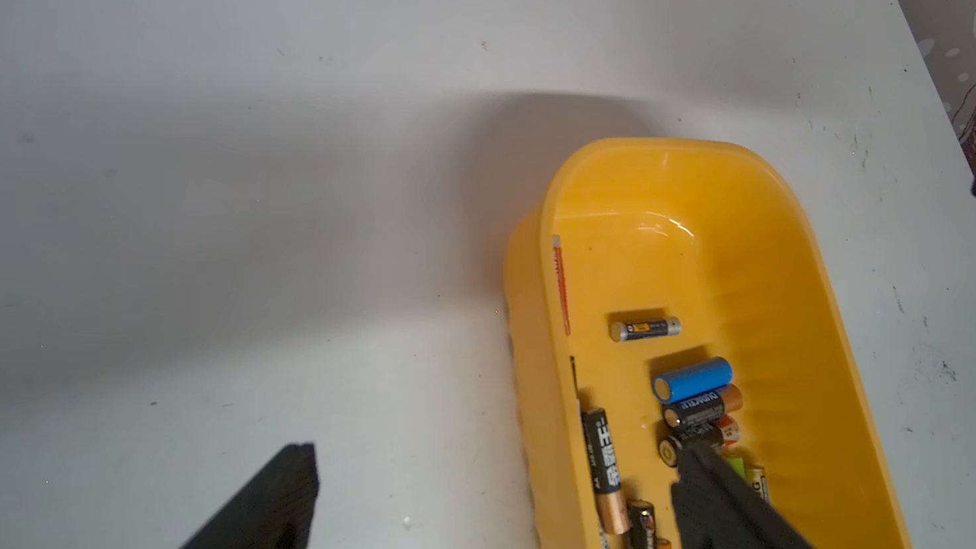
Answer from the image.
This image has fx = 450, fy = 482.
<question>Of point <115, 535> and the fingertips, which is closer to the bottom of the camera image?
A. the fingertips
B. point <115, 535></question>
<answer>B</answer>
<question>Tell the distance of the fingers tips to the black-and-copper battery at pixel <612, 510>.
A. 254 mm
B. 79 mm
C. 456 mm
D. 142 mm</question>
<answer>D</answer>
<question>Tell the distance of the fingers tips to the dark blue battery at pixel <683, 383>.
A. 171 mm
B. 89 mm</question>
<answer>A</answer>
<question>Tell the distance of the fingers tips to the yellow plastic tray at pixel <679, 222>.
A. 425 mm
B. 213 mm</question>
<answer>B</answer>
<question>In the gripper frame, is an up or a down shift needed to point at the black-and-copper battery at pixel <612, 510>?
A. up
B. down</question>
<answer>B</answer>
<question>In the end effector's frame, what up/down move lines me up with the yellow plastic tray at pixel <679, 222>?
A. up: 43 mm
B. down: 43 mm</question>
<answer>B</answer>
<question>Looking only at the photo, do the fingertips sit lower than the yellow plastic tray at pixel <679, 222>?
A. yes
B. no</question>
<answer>A</answer>
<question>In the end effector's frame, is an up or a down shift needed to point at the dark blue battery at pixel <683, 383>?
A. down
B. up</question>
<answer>A</answer>
